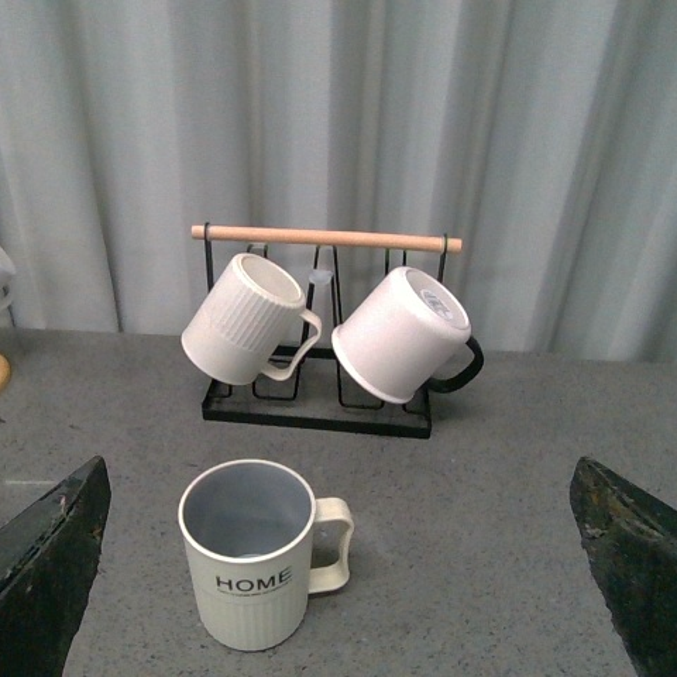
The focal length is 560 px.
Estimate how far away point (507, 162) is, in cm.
60.6
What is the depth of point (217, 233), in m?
0.53
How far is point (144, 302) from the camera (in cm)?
70.1
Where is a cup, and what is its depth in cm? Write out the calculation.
Pixel: (248, 515)
Opposite edges: (252, 460), (290, 633)
Apparent span = √((290 - 252)² + (633 - 460)²) = 177 px
Real span ≈ 11.4 cm
Distance = focal length × real span / apparent span = 560 × 11.4 / 177 = 36.1 cm
